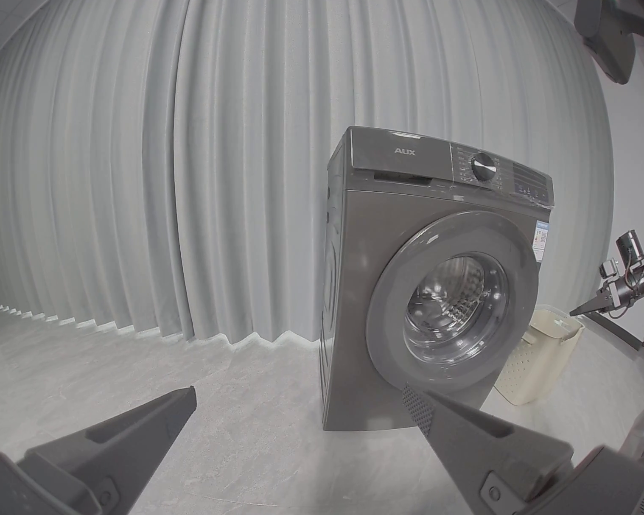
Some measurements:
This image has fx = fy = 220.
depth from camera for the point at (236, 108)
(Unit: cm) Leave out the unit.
80.4
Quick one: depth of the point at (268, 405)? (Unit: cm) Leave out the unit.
67.7
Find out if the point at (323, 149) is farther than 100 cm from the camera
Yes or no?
no
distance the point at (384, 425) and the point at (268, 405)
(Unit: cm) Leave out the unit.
41.0
